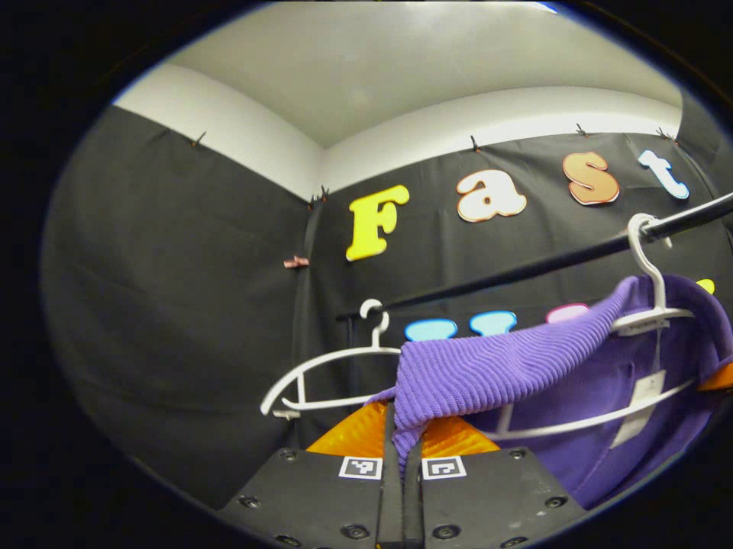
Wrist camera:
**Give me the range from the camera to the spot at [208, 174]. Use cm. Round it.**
about 81 centimeters

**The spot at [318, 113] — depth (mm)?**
about 1481 millimeters

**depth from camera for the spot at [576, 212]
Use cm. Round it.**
about 51 centimeters

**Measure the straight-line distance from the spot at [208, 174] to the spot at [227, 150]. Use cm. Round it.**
about 43 centimeters

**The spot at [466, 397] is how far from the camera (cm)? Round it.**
about 9 centimeters

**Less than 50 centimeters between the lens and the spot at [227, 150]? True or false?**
false

